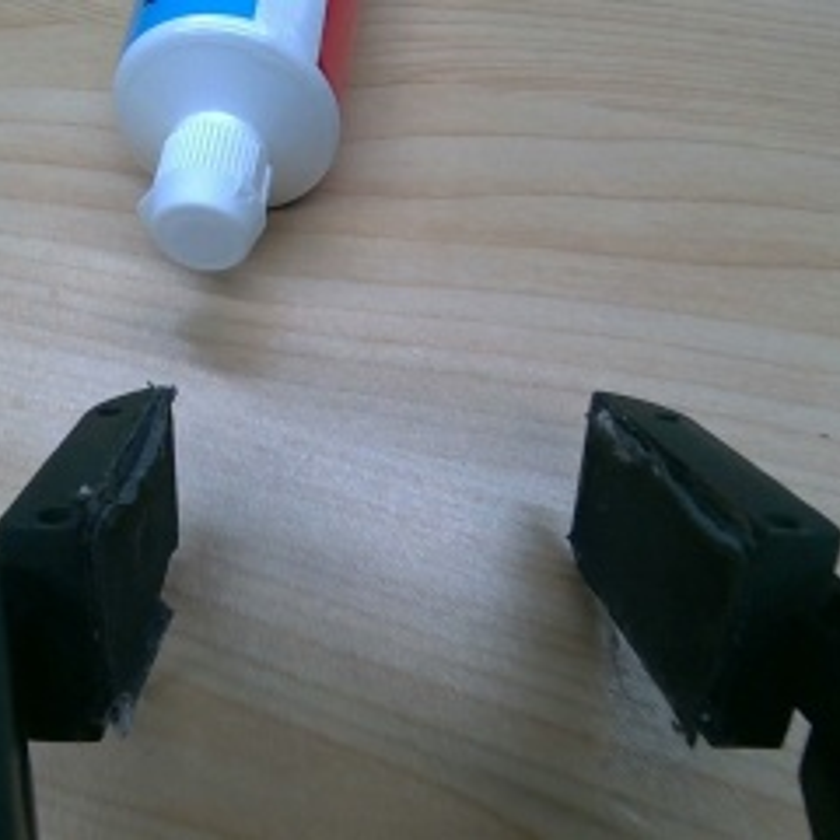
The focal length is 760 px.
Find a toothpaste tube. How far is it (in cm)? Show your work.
Pixel: (250, 82)
Opposite edges: (124, 136), (337, 136)
Size in pixels = 337 − 124 = 213 px
Real size ≈ 3.5 cm
Depth = focal length × real size ÷ size in pixels = 760 × 3.5 ÷ 213 = 12.5 cm
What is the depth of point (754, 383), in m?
0.127
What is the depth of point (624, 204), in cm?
14.4
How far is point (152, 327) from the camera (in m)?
0.132
